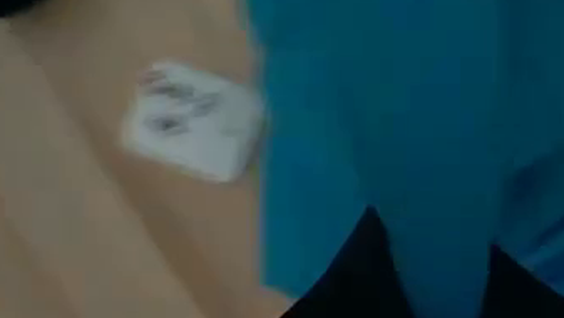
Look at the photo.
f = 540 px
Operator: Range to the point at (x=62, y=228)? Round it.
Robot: Estimated at 9in.
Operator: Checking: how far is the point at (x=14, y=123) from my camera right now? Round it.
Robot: Close to 9in.
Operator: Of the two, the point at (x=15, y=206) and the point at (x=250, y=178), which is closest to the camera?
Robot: The point at (x=250, y=178) is closer.
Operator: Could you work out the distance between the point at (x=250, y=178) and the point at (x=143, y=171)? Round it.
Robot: Around 2in.
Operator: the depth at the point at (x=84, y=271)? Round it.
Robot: Depth: 9in.
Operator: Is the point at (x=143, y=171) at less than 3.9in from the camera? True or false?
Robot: False
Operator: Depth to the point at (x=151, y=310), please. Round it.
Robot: Looks like 9in.
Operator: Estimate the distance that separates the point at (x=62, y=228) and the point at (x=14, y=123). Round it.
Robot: It's about 2in.
